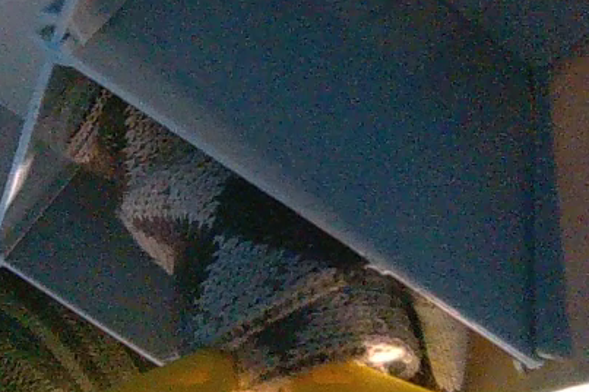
| side shift to align with the olive sock located at (23,354) | left: 4.5 centimetres |
| Wrist camera up/down from the tool axis toward the brown sock located at (265,274) | up |
